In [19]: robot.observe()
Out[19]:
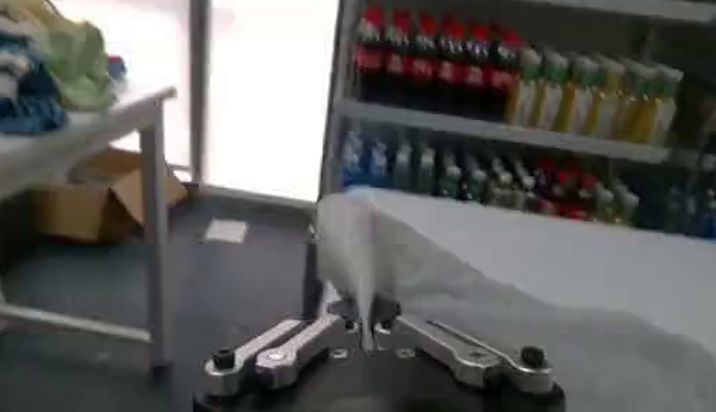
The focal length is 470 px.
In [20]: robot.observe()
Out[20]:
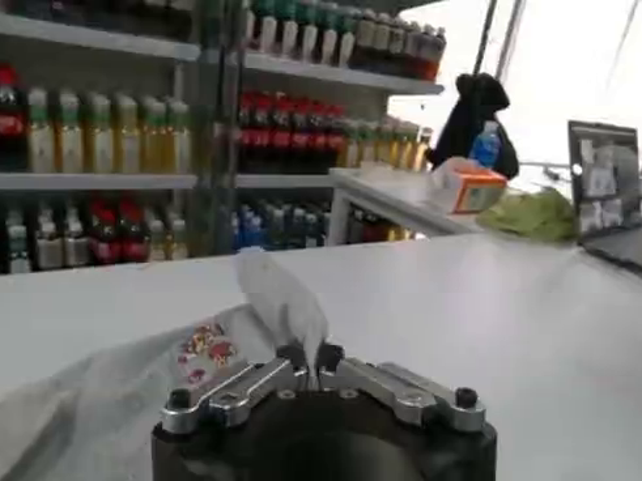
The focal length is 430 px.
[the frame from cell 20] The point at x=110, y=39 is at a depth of 1.03m.
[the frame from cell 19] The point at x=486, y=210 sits 0.56m from the camera.
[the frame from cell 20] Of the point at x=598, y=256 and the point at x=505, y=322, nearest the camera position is the point at x=505, y=322.
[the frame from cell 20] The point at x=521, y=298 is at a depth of 0.60m.
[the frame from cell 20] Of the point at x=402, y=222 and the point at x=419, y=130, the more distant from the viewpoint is the point at x=419, y=130.
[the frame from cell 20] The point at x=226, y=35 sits 1.08m from the camera.
